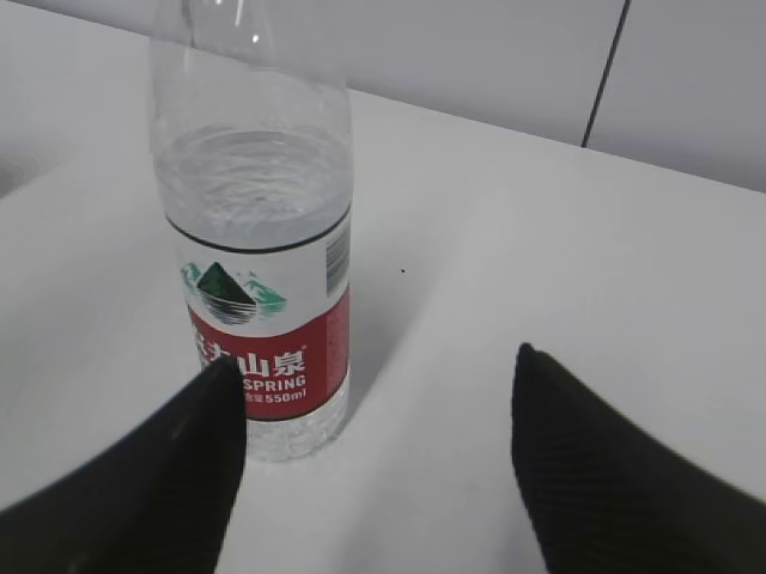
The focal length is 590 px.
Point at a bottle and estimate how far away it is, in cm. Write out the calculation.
Location: (257, 239)
Edge pixels: (175, 230), (350, 230)
Size in pixels = 350 - 175 = 175 px
True size ≈ 5.5 cm
Depth = focal length · true size / size in pixels = 590 · 5.5 / 175 = 18.5 cm
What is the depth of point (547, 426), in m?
0.10
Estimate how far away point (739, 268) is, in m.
0.38
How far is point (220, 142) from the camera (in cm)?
16.3
